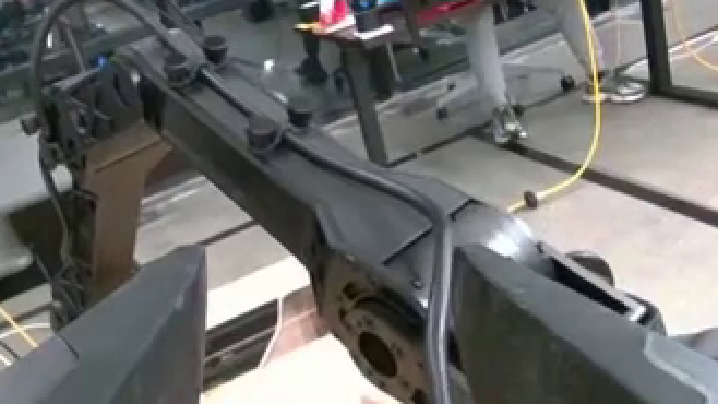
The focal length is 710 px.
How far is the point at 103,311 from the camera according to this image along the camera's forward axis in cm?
7.9

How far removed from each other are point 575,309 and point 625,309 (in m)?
0.196

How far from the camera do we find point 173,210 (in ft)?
11.023

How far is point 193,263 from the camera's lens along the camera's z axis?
0.097 metres

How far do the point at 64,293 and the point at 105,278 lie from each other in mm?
56

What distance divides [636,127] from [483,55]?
0.700 meters

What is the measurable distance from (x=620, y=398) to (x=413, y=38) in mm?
2405

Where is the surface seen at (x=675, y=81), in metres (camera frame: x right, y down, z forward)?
(1.423, -0.553, 3.355)

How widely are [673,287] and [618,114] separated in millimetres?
1324

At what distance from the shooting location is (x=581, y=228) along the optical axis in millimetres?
2440

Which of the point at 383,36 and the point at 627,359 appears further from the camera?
the point at 383,36

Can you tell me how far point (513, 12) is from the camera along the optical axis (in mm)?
3551

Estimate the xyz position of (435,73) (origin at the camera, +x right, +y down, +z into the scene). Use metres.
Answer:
(0.414, -0.722, 3.970)

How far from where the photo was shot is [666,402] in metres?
0.065

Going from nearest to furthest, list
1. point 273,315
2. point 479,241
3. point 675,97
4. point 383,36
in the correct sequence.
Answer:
point 479,241
point 273,315
point 383,36
point 675,97

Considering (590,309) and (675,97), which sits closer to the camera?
(590,309)

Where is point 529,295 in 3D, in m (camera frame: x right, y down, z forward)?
(0.020, 0.011, 0.088)

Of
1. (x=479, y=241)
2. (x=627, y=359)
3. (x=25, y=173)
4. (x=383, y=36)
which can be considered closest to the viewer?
(x=627, y=359)

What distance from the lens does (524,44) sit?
4106 millimetres

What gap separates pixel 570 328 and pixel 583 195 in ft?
8.743

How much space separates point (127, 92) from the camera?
1.292 ft

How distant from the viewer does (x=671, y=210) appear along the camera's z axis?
2418mm

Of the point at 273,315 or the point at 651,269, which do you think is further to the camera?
the point at 651,269
